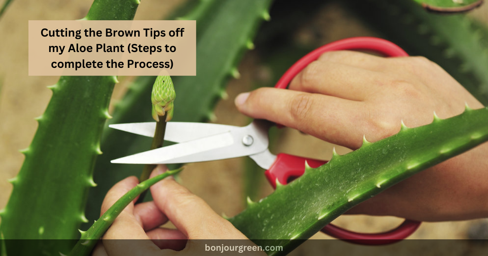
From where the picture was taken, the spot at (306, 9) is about 55.3 cm away.
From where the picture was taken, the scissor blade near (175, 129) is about 38.9 cm away.
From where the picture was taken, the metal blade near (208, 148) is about 38.9 cm away.
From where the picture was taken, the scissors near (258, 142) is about 40.4 cm away.
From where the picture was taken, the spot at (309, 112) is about 37.6 cm away.
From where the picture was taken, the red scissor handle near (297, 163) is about 39.5 cm away.
